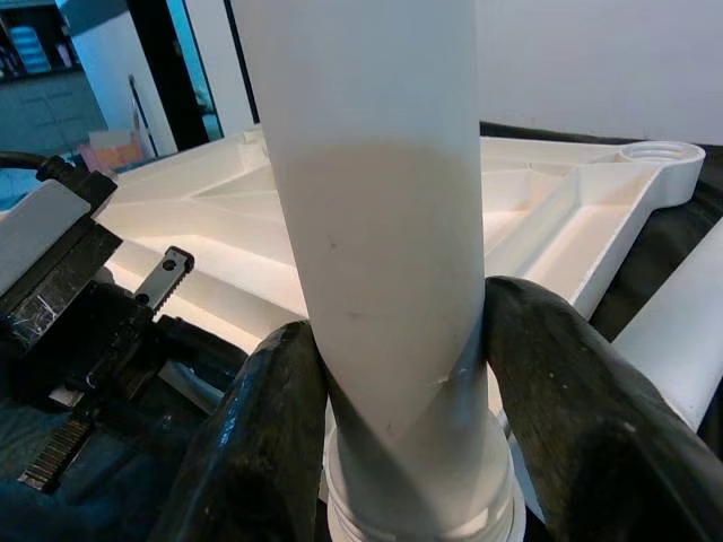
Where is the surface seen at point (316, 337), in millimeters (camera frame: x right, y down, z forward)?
(-8, 13, 83)

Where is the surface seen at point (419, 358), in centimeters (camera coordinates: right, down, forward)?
(1.0, 1.6, 7.7)

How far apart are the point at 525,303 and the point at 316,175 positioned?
0.137 feet

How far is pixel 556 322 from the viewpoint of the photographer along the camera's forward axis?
0.072 meters

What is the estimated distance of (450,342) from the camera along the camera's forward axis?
7.8 cm

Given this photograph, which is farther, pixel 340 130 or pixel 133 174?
pixel 133 174

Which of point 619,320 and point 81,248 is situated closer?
point 81,248

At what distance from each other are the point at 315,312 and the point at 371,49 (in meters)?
0.042

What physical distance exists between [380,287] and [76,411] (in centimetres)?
13.1

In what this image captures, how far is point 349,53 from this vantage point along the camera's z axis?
0.061 metres

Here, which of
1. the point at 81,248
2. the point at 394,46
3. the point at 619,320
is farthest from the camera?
the point at 619,320

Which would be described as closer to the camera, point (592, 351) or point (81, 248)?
point (592, 351)

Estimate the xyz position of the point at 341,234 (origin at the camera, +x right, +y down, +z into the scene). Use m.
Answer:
(-0.003, -0.005, 0.070)

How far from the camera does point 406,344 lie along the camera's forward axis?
76 mm

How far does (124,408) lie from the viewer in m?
0.157

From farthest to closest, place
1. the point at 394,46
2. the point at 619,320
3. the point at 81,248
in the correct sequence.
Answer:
the point at 619,320 → the point at 81,248 → the point at 394,46

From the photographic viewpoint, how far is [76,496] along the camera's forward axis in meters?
0.167

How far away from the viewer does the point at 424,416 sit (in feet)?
0.268

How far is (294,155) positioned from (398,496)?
67mm

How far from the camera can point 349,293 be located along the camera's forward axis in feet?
0.241

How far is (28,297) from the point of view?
12.1 centimetres

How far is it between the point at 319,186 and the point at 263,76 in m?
0.018

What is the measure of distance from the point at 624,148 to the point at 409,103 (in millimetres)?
430
